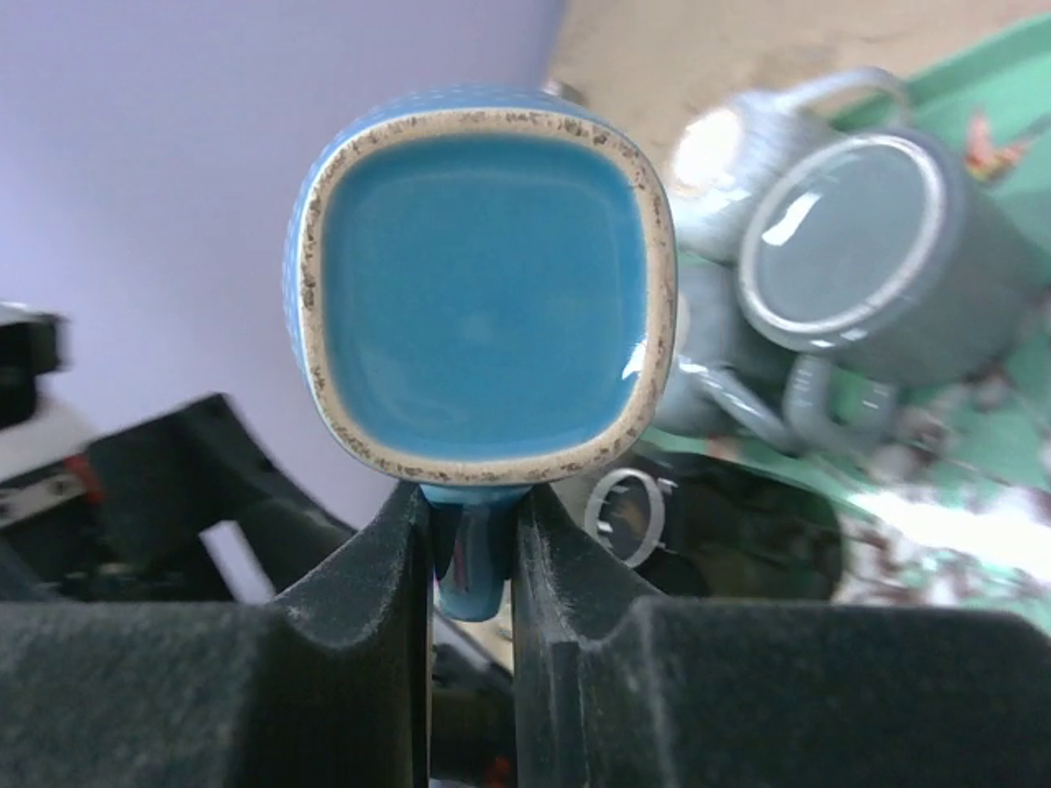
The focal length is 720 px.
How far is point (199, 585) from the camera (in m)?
0.275
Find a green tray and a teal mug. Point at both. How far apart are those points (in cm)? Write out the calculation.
Green tray: at (999, 509), depth ≈ 30.0 cm
Teal mug: at (481, 261), depth ≈ 9.5 cm
Difference in the image plane ≈ 22.8 cm
Depth difference = 30.0 - 9.5 = 20.5 cm
Total distance = √(difference in the image plane² + depth difference²) = √(22.8² + 20.5²) = 30.7 cm
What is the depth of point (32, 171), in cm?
60.4
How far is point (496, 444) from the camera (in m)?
0.100
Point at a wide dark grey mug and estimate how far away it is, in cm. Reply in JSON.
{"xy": [728, 373], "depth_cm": 35.2}
